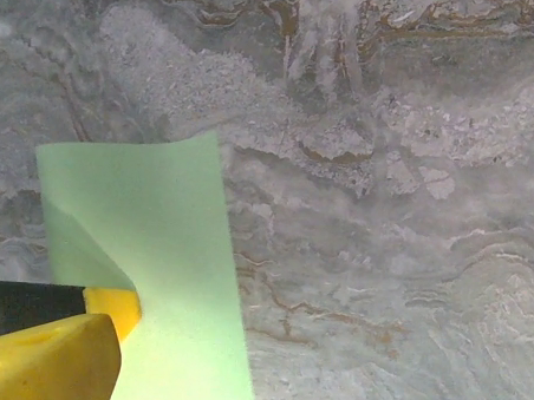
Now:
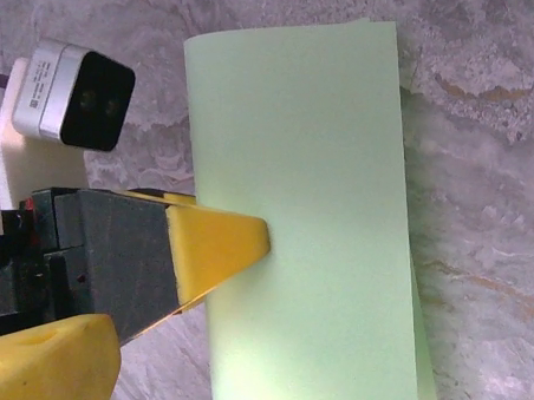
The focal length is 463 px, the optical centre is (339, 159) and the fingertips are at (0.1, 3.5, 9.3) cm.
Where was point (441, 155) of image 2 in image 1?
[304, 209]
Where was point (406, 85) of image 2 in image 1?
[275, 152]
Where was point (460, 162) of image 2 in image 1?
[319, 214]
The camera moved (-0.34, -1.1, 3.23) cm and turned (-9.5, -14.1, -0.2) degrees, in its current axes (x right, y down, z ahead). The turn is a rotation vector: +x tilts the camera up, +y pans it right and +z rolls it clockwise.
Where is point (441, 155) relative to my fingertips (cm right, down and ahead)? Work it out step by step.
Match in image 1: (304, 209)
Lens distortion: small
Without the rotation = (304, 209) rotated by (9.5, 14.1, 0.2) degrees = (419, 132)
Parallax in y = 132 - 155 = -23 px
Pixels from centre = 132 - 159 = -27 px
Depth = (focal length * move down - pixels from centre * move ahead) / parallax = (463 * (-1.1) - (-27) * 3.23) / (-23) = (-509.3 - (-87.21)) / (-23) = -422.09 / (-23) = 18.4 cm
Right of the camera = (x - centre x) * depth / focal length = (441 - 339) * 18.4 / 463 = 4.1 cm
Down from the camera = (y - centre y) * depth / focal length = (155 - 159) * 18.4 / 463 = -0.2 cm
Offset = (right, down, depth) - fingertips = (4.1, -0.2, 18.4) - (0.1, 3.5, 9.3) = (4.0, -3.7, 9.1) cm
Between the fingers? no
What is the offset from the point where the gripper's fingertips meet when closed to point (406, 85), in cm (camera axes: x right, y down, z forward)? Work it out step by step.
Match in image 1: (275, 152)
Lens distortion: small
Without the rotation = (275, 152) rotated by (9.5, 14.1, 0.2) degrees = (390, 74)
Parallax in x = 390 - 406 = -16 px
Pixels from centre = 390 - 339 = 51 px
Depth = (focal length * move right - pixels from centre * move ahead) / parallax = (463 * (-0.34) - 51 * 3.23) / (-16) = (-157.42 - 164.73) / (-16) = -322.15 / (-16) = 20.1 cm
Right of the camera = (x - centre x) * depth / focal length = (406 - 339) * 20.1 / 463 = 2.9 cm
Down from the camera = (y - centre y) * depth / focal length = (85 - 159) * 20.1 / 463 = -3.2 cm
Offset = (right, down, depth) - fingertips = (2.9, -3.2, 20.1) - (0.1, 3.5, 9.3) = (2.8, -6.7, 10.8) cm
Between the fingers? no
